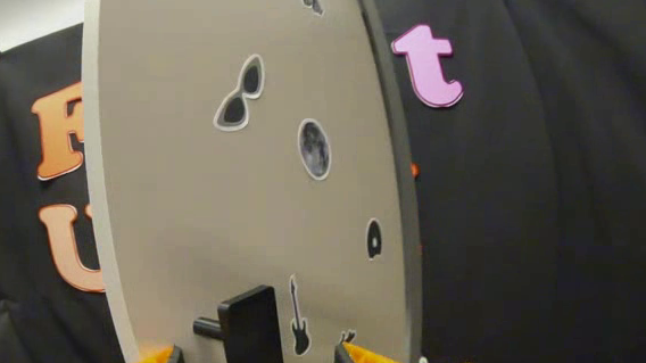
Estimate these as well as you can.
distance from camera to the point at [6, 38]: 92.7 cm
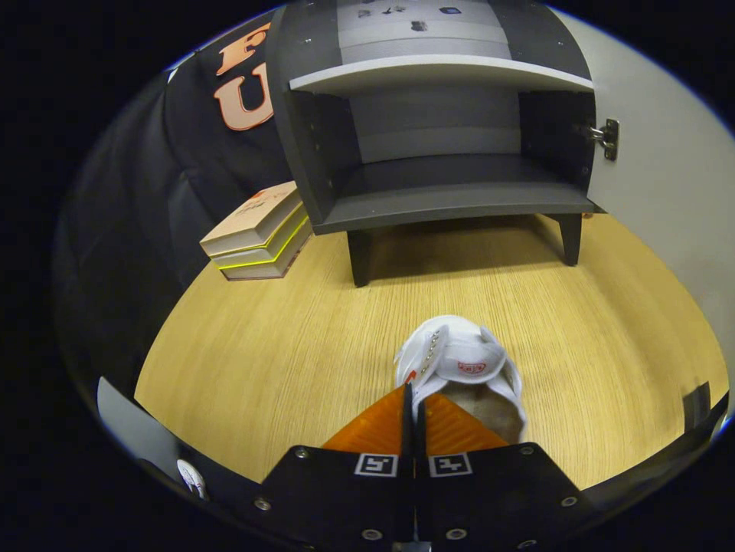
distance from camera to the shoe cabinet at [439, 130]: 40.5 cm
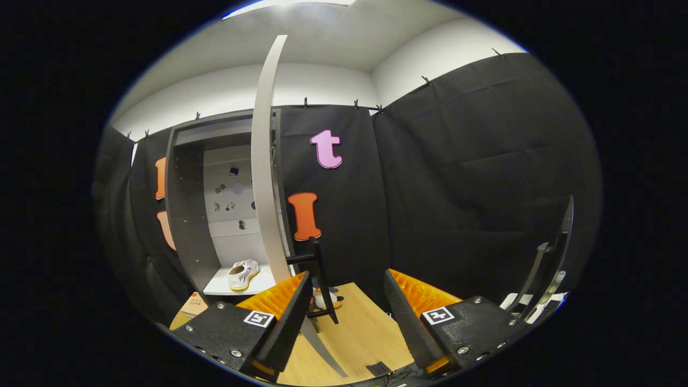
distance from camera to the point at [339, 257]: 101.2 cm
